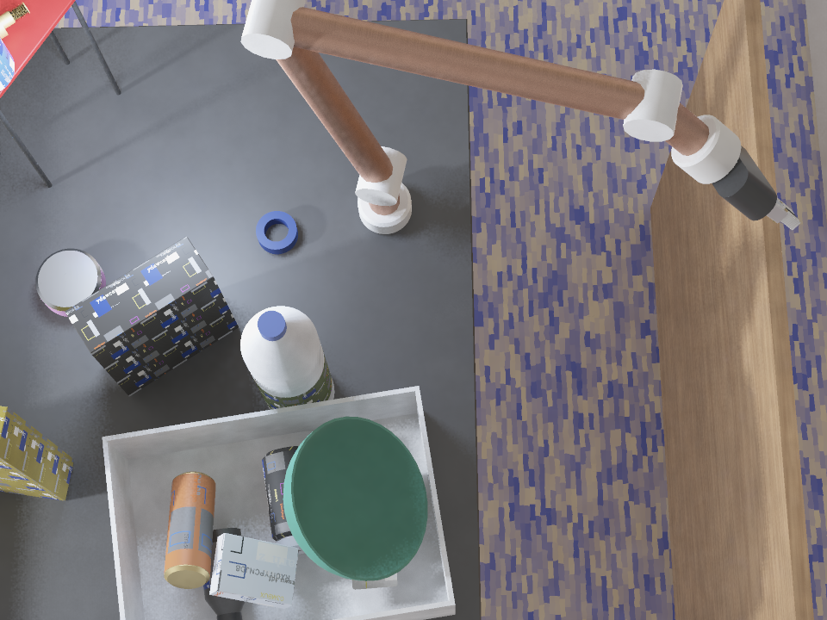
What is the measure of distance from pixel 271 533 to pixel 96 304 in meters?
0.35

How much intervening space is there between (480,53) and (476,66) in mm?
14

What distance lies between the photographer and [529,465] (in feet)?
8.68

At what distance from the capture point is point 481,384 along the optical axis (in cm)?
269.2

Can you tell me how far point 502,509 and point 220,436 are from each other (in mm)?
911

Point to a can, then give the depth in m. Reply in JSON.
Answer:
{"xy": [190, 530], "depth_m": 1.737}

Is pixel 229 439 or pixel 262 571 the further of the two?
pixel 229 439

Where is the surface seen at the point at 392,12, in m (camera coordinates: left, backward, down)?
(0.041, -2.914, -0.583)

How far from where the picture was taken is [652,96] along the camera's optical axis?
1534 millimetres

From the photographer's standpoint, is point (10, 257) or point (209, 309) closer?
point (209, 309)

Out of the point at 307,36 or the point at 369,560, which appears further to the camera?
the point at 369,560

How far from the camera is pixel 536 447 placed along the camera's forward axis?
104.56 inches

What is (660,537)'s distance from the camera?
8.542ft

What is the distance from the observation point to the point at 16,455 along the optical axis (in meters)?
1.65

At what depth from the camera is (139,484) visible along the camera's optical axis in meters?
1.86

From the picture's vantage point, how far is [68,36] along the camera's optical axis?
2048 millimetres

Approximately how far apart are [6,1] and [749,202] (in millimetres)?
890

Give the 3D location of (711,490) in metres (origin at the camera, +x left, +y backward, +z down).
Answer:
(-0.438, -2.180, 0.265)
